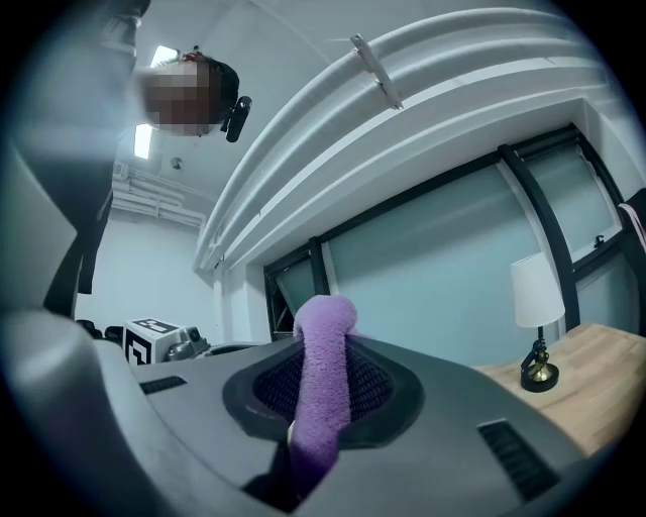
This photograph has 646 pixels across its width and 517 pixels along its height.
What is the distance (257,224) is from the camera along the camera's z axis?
4.447 ft

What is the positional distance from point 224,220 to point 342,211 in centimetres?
112.3

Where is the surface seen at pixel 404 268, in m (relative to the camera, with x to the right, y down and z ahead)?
(0.522, 0.054, 0.956)

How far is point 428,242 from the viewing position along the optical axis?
0.870 m

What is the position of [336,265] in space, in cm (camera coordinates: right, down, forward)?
(9.2, 4.4, 131.7)

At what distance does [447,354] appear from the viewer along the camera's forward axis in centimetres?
68.6

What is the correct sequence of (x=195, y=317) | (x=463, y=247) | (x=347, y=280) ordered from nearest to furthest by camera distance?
(x=463, y=247) < (x=347, y=280) < (x=195, y=317)

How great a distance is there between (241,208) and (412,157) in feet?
4.071

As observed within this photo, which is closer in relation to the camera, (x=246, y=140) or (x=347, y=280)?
(x=347, y=280)

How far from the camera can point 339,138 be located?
2.377ft

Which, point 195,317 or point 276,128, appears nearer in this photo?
point 276,128

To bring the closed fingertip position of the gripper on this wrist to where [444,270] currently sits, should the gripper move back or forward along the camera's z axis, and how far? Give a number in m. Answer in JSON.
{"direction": "forward", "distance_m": 0.685}

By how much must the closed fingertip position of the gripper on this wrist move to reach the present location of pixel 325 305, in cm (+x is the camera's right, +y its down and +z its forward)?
(0.7, -2.1, -0.2)

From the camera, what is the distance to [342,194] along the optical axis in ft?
3.050

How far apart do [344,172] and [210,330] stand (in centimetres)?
258.3

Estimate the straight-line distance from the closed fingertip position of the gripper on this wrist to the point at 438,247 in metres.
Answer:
1.020

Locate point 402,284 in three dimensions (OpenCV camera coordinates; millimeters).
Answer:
(507, 161, 951)

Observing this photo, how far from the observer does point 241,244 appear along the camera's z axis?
1.632 meters

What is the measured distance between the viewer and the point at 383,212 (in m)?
1.070

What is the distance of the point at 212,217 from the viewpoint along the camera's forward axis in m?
1.135

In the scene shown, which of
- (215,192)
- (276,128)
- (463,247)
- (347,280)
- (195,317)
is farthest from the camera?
(215,192)

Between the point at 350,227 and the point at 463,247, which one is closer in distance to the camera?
the point at 463,247

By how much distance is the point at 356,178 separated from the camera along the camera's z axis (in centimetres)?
87.0

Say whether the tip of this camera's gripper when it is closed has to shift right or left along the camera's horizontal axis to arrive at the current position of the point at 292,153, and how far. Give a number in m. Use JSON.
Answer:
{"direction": "left", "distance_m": 0.191}

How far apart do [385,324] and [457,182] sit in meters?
1.092

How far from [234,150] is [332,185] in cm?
157.3

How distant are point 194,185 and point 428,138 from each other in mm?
2865
